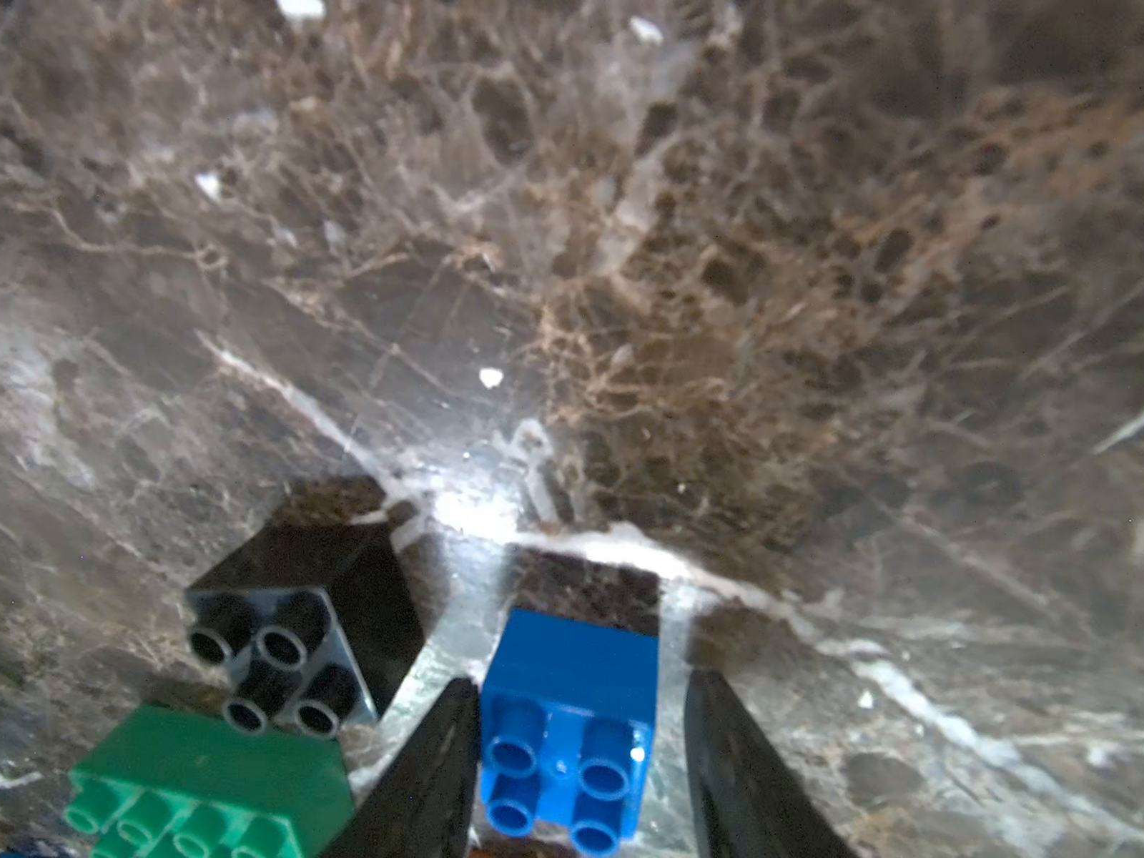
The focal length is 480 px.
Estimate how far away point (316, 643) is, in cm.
8.5
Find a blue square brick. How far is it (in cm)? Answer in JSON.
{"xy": [570, 713], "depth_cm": 8.4}
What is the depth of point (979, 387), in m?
0.073
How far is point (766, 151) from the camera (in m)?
0.066
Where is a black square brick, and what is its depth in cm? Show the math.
Position in the image: (305, 631)
Opposite edges: (268, 527), (339, 730)
Size in pixels = √((339 - 268)² + (730 - 527)²) = 215 px
Physical size ≈ 4.1 cm
Depth = focal length × physical size / size in pixels = 480 × 4.1 / 215 = 9.2 cm
